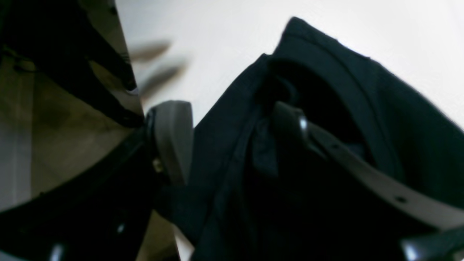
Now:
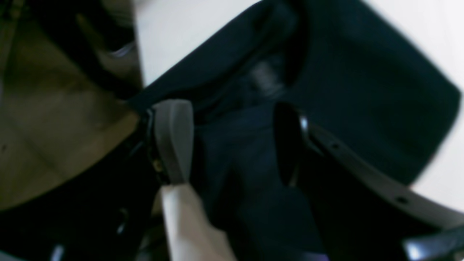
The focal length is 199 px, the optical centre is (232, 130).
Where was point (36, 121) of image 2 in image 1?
[74, 165]
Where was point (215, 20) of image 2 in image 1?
[213, 88]
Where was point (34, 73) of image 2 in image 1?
[67, 121]
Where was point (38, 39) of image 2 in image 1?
[67, 90]
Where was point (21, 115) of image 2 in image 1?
[60, 161]
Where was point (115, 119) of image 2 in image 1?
hidden
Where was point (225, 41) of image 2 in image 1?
[224, 111]
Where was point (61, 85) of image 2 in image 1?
[91, 128]
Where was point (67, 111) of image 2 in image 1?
[99, 152]
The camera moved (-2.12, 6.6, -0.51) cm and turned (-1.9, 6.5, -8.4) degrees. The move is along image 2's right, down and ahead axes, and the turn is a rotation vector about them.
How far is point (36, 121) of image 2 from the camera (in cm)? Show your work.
In image 1: (74, 165)
Lens distortion: small
Corrected for the turn = (74, 165) rotated by (1.9, -6.5, 8.4) degrees = (31, 134)
Disparity in y = 134 - 121 = 13 px
Pixels from centre = 134 - 130 = 4 px
Depth = (focal length × move down - pixels from centre × move ahead) / disparity = (199 × 6.6 - 4 × (-0.51)) / 13 = (1313.4 - (-2.04)) / 13 = 1315.44 / 13 = 101.2 cm
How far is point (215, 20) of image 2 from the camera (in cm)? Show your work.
In image 1: (213, 88)
Lens distortion: small
Corrected for the turn = (213, 88) rotated by (1.9, -6.5, 8.4) degrees = (197, 76)
Disparity in y = 76 - 20 = 56 px
Pixels from centre = 76 - 130 = -54 px
Depth = (focal length × move down - pixels from centre × move ahead) / disparity = (199 × 6.6 - (-54) × (-0.51)) / 56 = (1313.4 - 27.54) / 56 = 1285.86 / 56 = 23.0 cm
